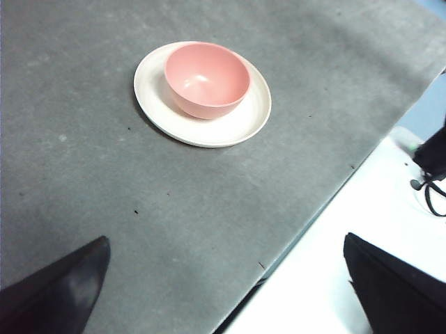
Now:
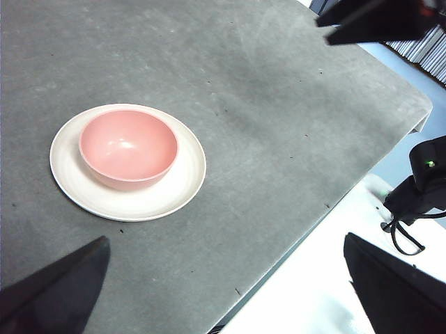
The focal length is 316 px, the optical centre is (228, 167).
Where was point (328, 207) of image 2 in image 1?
[353, 167]
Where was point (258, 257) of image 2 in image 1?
[280, 227]
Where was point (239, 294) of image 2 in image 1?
[263, 268]
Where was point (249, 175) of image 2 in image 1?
[265, 140]
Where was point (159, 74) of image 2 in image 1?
[159, 34]
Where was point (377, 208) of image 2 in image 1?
[406, 164]
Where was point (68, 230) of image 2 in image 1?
[82, 216]
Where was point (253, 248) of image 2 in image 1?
[274, 218]
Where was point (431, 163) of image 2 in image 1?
out of view
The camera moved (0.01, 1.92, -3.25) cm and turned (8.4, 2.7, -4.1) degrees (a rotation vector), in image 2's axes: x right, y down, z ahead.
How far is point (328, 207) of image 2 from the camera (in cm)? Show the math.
Same point in image 1: (353, 167)
Lens distortion: small
Corrected for the turn = (353, 167) rotated by (-8.4, -2.7, 4.1) degrees = (336, 222)
Shift in y = 222 - 207 = 15 px
Pixels from centre = 222 - 167 = 55 px
Depth = (focal length * move down - pixels from centre * move ahead) / shift = (316 * 1.92 - 55 * (-3.25)) / 15 = (606.72 - (-178.75)) / 15 = 785.47 / 15 = 52.4 cm
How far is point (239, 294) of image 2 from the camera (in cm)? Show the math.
Same point in image 1: (263, 268)
Lens distortion: small
Corrected for the turn = (263, 268) rotated by (-8.4, -2.7, 4.1) degrees = (240, 323)
Shift in y = 323 - 294 = 29 px
Pixels from centre = 323 - 167 = 156 px
Depth = (focal length * move down - pixels from centre * move ahead) / shift = (316 * 1.92 - 156 * (-3.25)) / 29 = (606.72 - (-507)) / 29 = 1113.72 / 29 = 38.4 cm
